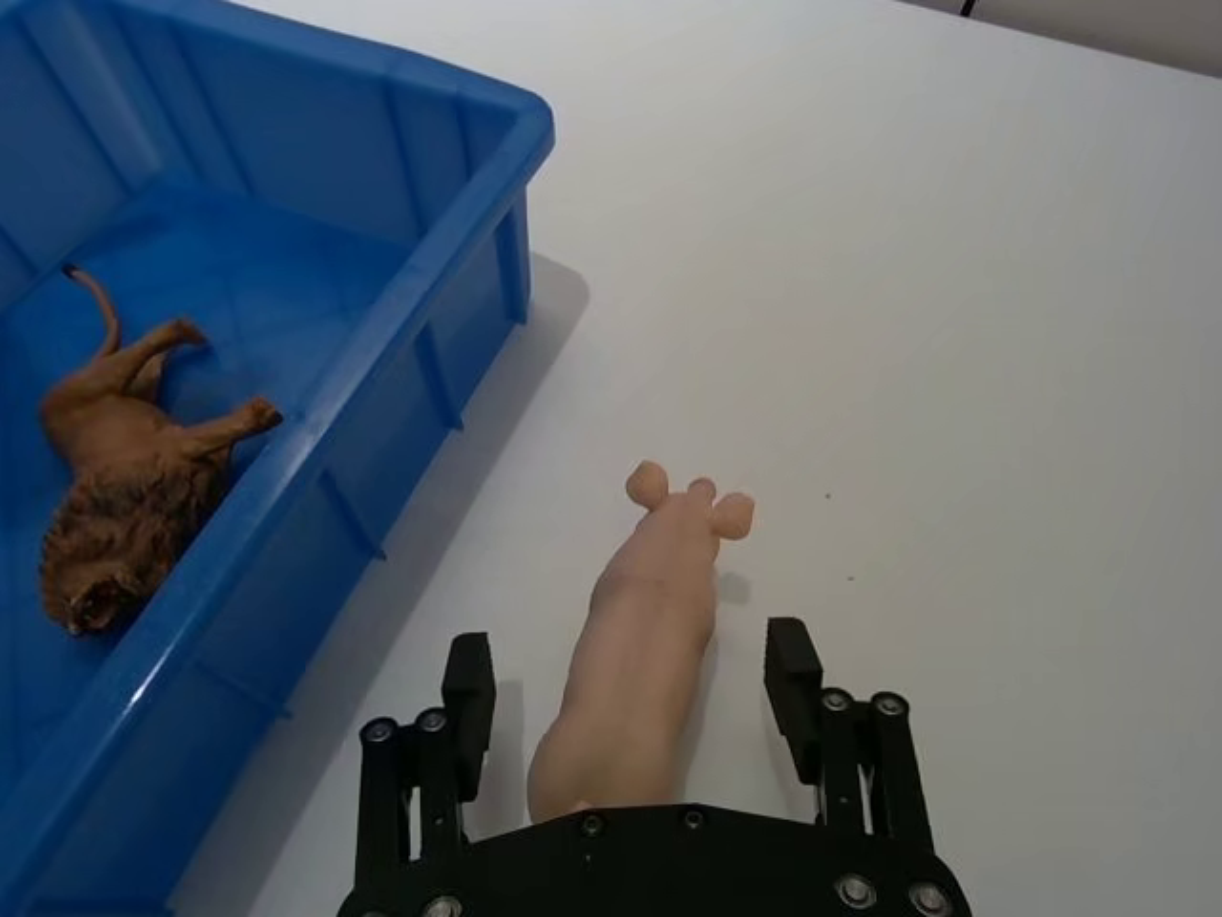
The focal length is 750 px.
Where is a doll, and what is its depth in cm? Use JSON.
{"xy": [642, 639], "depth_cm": 15.4}
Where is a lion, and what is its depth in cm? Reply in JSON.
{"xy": [123, 505], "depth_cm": 18.6}
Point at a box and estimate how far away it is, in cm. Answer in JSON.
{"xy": [514, 125], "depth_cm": 21.0}
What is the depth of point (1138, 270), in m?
0.29
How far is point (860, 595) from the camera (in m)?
0.22
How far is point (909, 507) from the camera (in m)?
0.23
